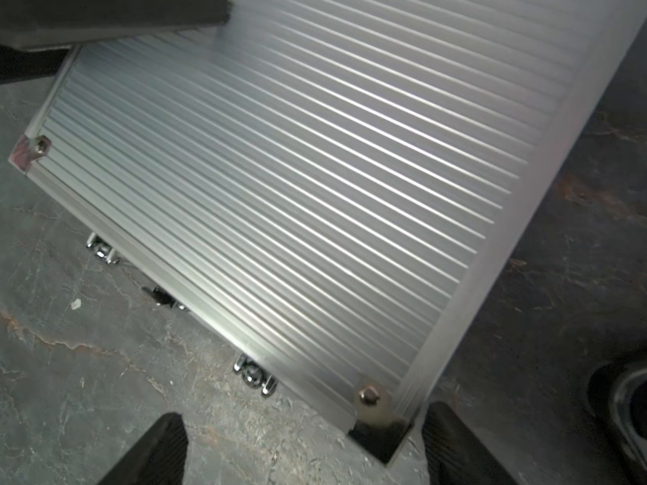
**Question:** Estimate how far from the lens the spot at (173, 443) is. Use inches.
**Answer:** It's roughly 3.5 inches from the lens.

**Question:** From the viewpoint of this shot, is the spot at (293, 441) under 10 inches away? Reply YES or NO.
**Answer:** YES.

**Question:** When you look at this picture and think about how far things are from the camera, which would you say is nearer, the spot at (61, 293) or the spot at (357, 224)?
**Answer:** Should be the spot at (357, 224).

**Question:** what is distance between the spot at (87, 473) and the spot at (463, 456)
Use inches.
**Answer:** Roughly 8.6 inches in a straight line.

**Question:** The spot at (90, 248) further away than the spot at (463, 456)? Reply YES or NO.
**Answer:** YES.

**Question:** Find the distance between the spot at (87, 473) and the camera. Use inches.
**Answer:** About 7.1 inches from the camera.

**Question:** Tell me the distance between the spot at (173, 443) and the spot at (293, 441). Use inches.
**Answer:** I'd say 3.6 inches.

